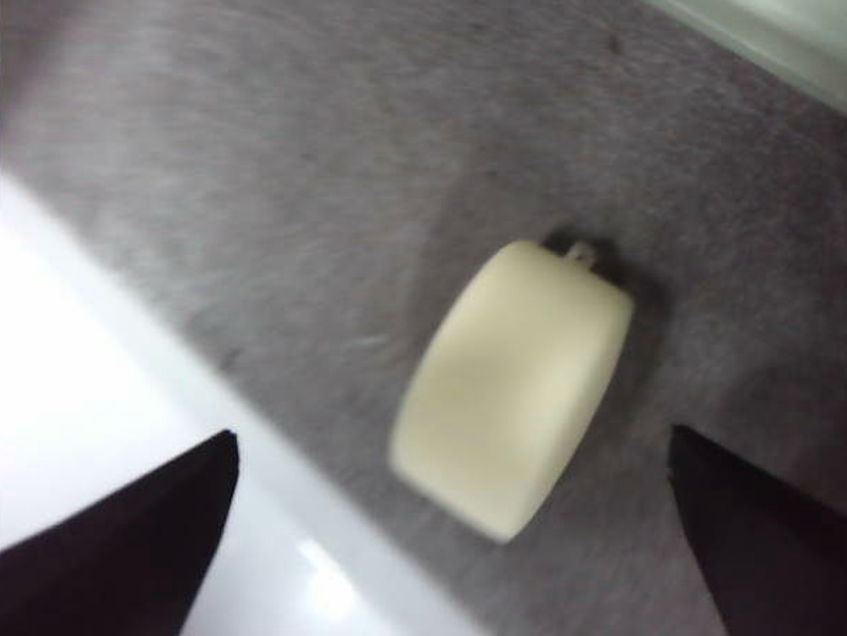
How far is the smooth cream-white block from my fingertips? Tell me briefly.
Answer: The gap from the gripper tips to the smooth cream-white block is around 0.7 inches.
